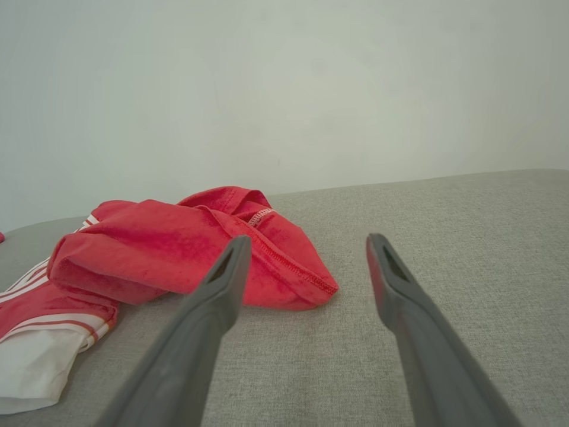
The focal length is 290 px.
**Question:** How far does the surface at <398, 171> lie from the point of view of this shot?
**Answer:** Roughly 59.2 centimetres from the viewpoint.

**Question:** The surface at <204, 265> closer than 10 centimetres to the lens?
**Answer:** No

**Question:** the depth at the surface at <281, 247>?
**Answer:** Approximately 26.3 centimetres.

**Question:** Please estimate how far the surface at <398, 171> lies from the surface at <498, 239>.
**Answer:** Looks like 36.0 centimetres.

**Question:** If you measured straight from the surface at <281, 247> to the surface at <204, 265> with a ruler, what would you get?
**Answer:** About 6.7 centimetres.

